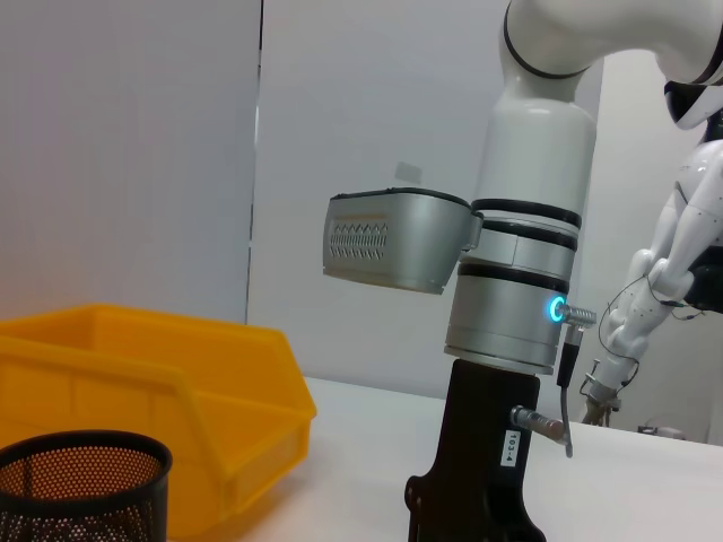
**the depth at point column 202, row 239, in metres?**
The camera is 0.779 m from point column 202, row 239.

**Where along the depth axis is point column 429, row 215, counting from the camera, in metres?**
I'd estimate 0.341 m.

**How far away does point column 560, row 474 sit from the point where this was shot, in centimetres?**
Close to 60.4 cm.

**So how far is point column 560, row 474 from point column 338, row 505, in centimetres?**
~21.0 cm

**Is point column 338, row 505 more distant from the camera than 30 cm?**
yes

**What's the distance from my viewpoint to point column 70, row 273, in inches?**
It's roughly 23.1 in from the lens.

